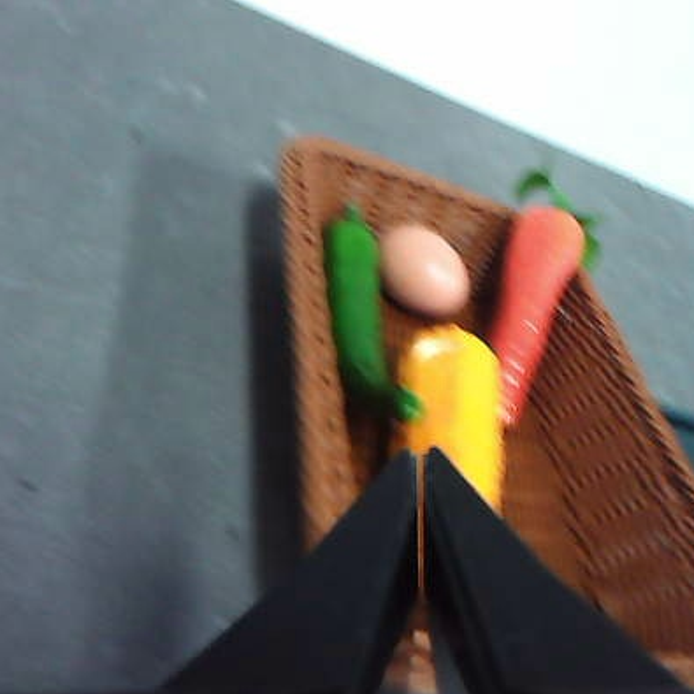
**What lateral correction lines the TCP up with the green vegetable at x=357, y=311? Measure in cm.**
3.1 left

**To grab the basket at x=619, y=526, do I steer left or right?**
right

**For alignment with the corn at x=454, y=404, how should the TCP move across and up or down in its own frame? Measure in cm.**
1.3 right, 9.4 down

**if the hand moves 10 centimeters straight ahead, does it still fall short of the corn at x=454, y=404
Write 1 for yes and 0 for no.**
1

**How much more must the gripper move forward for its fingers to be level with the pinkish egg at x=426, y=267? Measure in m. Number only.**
0.296

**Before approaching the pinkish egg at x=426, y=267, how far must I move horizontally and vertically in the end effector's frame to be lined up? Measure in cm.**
0.2 right, 7.3 down

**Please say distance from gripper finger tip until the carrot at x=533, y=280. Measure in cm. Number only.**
32.3

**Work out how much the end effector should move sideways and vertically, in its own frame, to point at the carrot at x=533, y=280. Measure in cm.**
6.1 right, 8.4 down

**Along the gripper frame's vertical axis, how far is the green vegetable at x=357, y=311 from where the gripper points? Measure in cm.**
7.7 down

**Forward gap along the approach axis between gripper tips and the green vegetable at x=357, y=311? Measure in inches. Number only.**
9.7

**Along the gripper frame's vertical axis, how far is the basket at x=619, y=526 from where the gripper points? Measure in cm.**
16.6 down

